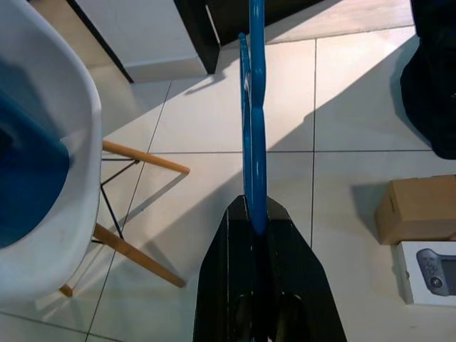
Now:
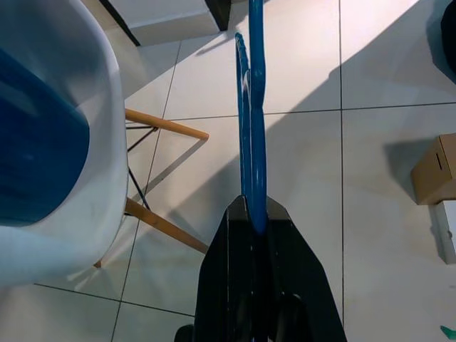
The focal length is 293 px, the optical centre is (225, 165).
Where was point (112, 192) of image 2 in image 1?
[83, 219]
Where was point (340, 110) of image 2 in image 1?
[312, 151]
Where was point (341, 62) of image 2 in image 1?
[315, 108]
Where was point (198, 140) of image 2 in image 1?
[179, 174]
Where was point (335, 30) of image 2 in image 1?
[311, 80]
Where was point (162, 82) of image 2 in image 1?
[150, 117]
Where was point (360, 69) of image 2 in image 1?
[332, 115]
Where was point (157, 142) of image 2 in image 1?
[140, 175]
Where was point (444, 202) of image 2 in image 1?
[402, 243]
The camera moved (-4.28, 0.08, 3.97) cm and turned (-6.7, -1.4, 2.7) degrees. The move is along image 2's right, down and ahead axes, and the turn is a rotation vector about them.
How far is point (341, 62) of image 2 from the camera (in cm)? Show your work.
In image 1: (315, 108)
Lens distortion: small
Corrected for the turn = (315, 108) rotated by (6.7, 1.4, -2.7) degrees = (322, 66)
Shift in x = 322 - 341 = -19 px
Pixels from centre = 322 - 225 = 97 px
Depth = (focal length × move right - pixels from centre × move ahead) / shift = (293 × (-4.28) - 97 × 3.97) / (-19) = (-1254.04 - 385.09) / (-19) = -1639.13 / (-19) = 86.3 cm
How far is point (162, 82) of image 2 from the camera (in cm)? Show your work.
In image 1: (150, 117)
Lens distortion: small
Corrected for the turn = (150, 117) rotated by (6.7, 1.4, -2.7) degrees = (153, 85)
Shift in x = 153 - 162 = -9 px, too small to triangulate
Depth by eye ≈ 110.8 cm
